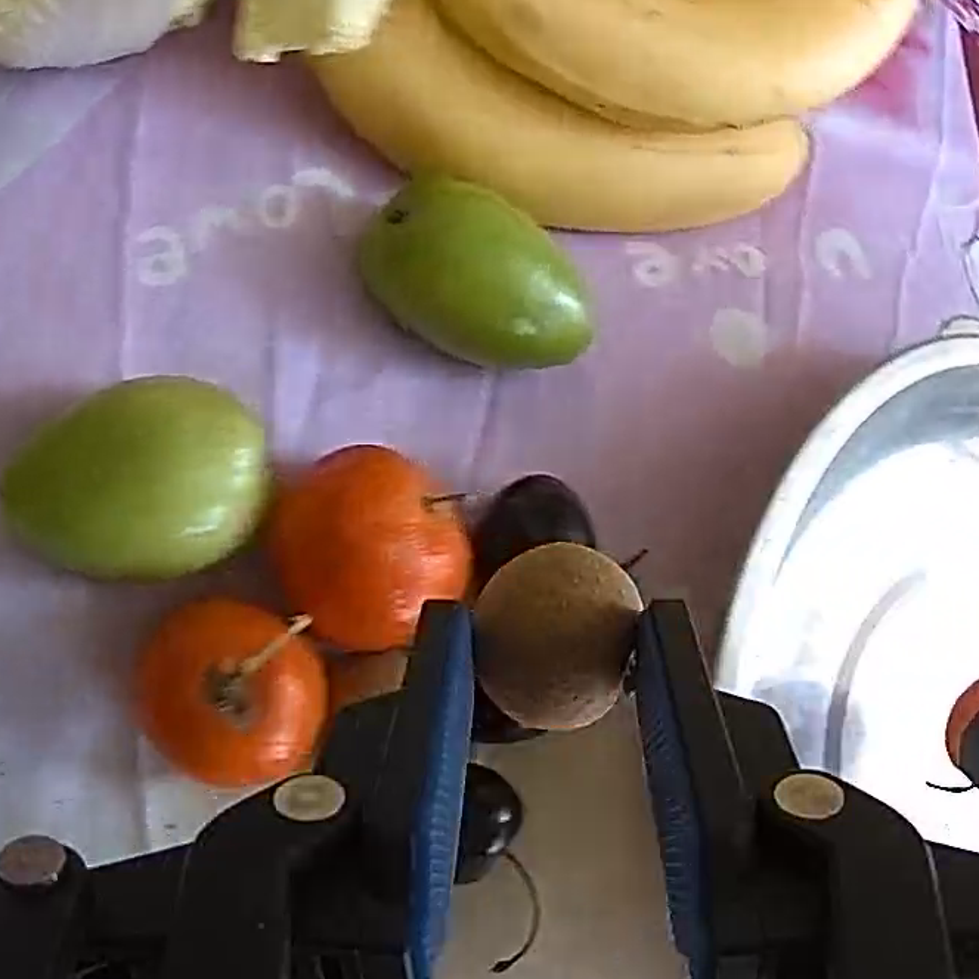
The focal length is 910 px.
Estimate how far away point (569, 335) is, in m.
0.209
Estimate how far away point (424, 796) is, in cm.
8.2
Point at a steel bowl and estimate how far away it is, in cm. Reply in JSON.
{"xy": [970, 517], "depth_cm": 26.9}
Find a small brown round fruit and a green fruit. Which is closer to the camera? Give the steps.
Small brown round fruit: pixel (560, 610), depth ≈ 12.0 cm
Green fruit: pixel (149, 485), depth ≈ 15.2 cm
Depths: 12.0 < 15.2
Closer to the camera: small brown round fruit
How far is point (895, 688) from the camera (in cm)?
23.9
